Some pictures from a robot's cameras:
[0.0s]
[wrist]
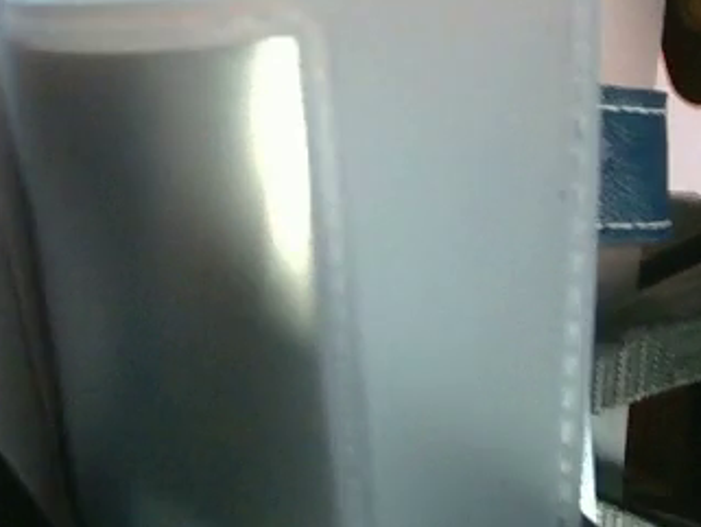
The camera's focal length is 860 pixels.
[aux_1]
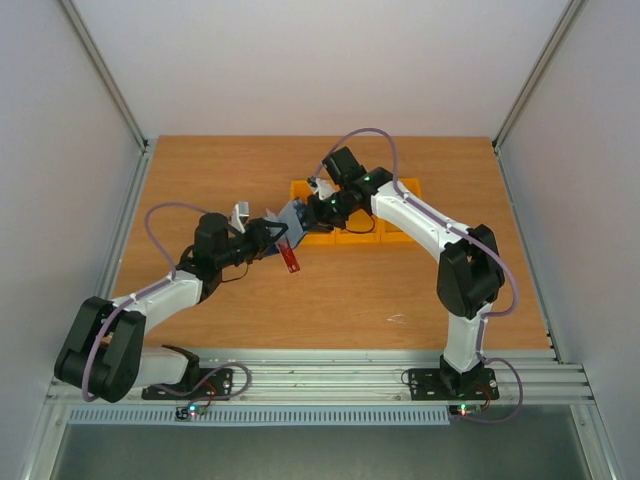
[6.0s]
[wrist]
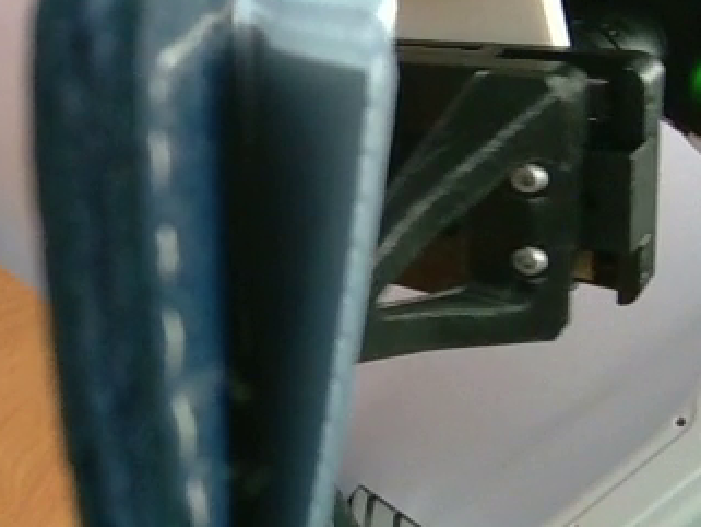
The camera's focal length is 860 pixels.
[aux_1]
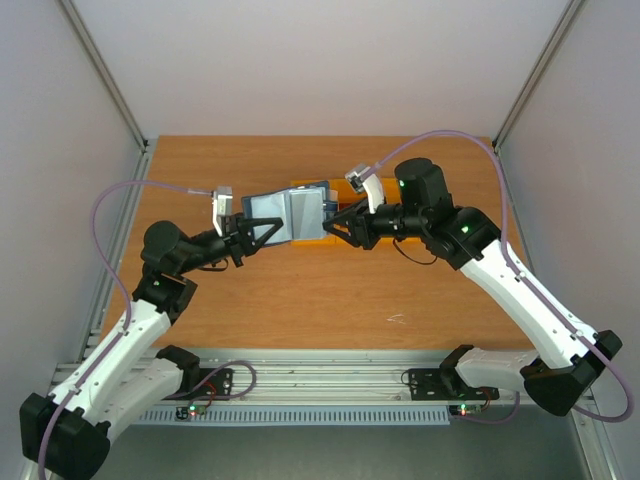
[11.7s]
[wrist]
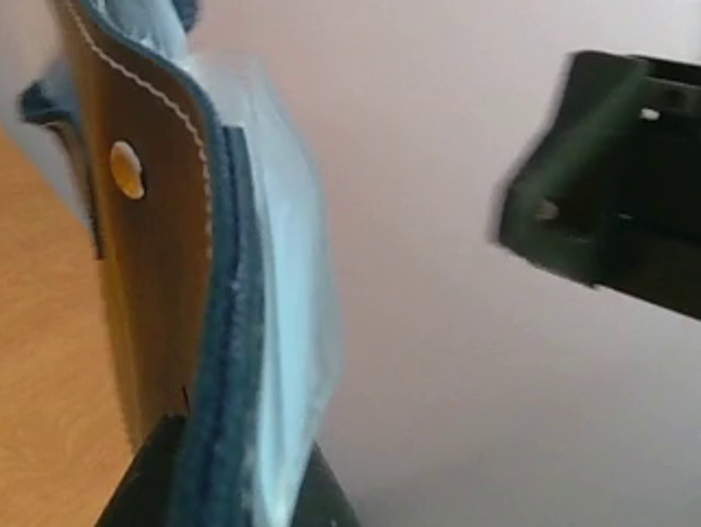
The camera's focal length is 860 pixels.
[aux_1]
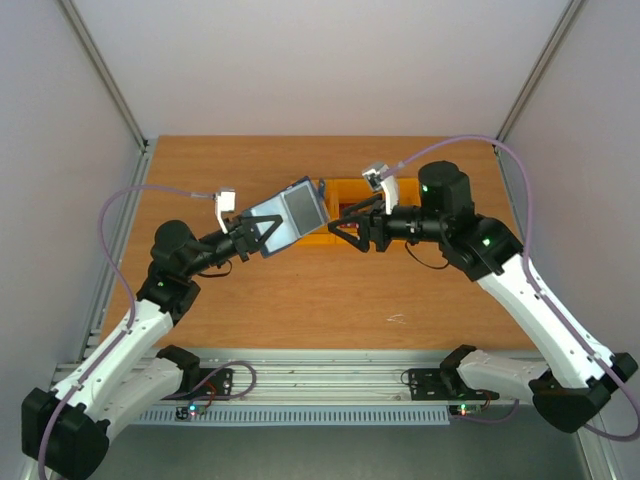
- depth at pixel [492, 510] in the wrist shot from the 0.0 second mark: 7 cm.
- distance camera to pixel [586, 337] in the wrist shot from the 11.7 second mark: 77 cm.
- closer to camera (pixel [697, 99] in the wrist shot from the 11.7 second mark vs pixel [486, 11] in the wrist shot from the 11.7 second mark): Pixel [697, 99] in the wrist shot from the 11.7 second mark.
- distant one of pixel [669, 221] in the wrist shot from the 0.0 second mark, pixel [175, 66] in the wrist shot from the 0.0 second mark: Pixel [669, 221] in the wrist shot from the 0.0 second mark.
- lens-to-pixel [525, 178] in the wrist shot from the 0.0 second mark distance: 6 cm.
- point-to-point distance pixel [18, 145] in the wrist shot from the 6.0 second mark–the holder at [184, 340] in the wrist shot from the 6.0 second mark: 81 cm.
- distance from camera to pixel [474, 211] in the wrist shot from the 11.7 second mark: 77 cm.
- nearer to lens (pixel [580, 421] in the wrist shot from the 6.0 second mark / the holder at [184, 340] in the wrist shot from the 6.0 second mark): The holder at [184, 340] in the wrist shot from the 6.0 second mark.
